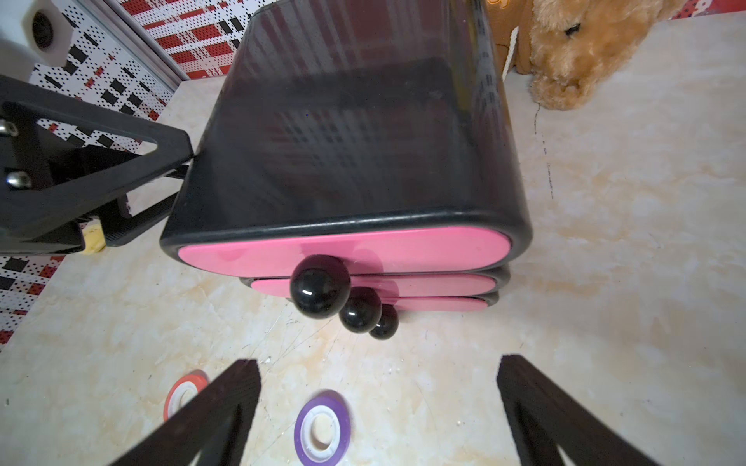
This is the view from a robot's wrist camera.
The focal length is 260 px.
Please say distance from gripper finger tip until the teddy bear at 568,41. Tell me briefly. Straight-line range from the fingertips to the teddy bear at 568,41: 35.4 centimeters.
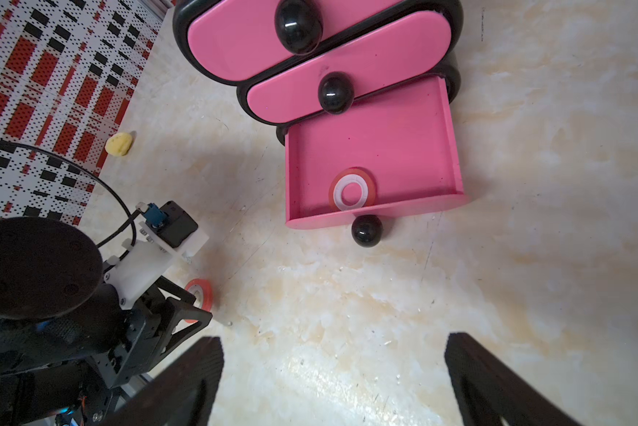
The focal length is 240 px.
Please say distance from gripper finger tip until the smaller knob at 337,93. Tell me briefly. Straight-line range from the fingertips to the smaller knob at 337,93: 17.7 centimeters.
